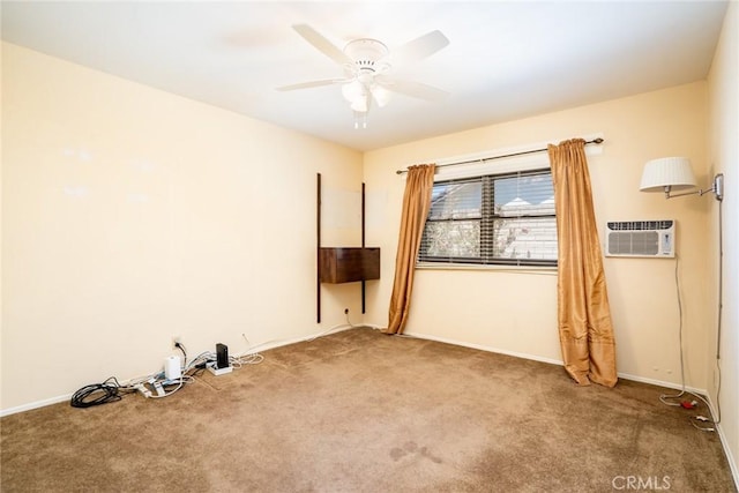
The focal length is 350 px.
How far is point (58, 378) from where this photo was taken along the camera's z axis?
2553 millimetres

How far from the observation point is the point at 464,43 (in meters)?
2.32

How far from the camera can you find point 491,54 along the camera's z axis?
2.46 meters

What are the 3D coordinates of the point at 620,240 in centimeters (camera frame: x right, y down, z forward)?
(219, -5, 308)

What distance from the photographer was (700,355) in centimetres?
277

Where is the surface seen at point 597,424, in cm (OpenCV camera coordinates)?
(147, 114, 228)

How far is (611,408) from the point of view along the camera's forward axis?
2.50 m

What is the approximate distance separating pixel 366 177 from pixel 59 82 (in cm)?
330

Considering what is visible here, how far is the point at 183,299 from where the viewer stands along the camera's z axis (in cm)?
321

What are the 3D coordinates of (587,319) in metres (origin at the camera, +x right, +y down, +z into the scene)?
(1.90, 0.64, 3.09)

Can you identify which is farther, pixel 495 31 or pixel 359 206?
pixel 359 206

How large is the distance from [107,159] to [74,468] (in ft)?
6.97

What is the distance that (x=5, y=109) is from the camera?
2.34 meters

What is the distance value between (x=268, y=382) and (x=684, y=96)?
413cm

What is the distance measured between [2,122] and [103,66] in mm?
754

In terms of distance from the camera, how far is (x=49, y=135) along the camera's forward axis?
251 centimetres

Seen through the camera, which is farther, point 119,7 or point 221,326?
point 221,326

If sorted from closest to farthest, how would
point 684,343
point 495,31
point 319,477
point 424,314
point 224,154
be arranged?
point 319,477
point 495,31
point 684,343
point 224,154
point 424,314

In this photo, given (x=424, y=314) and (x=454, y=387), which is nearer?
(x=454, y=387)

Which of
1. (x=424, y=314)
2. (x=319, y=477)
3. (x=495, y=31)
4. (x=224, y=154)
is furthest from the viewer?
(x=424, y=314)

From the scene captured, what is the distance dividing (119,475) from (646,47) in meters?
3.99

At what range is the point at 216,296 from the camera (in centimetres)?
345

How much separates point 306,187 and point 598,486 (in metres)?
3.69
